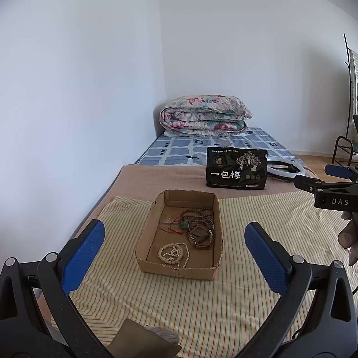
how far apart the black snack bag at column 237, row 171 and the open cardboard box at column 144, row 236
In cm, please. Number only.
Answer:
40.9
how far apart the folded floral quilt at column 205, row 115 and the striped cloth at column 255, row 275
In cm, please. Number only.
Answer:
120.2
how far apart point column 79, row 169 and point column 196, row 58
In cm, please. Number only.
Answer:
160.5
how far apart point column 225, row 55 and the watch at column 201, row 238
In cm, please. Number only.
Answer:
175.8
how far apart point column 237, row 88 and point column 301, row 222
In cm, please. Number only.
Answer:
156.6
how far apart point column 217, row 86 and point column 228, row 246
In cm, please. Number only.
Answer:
163.6
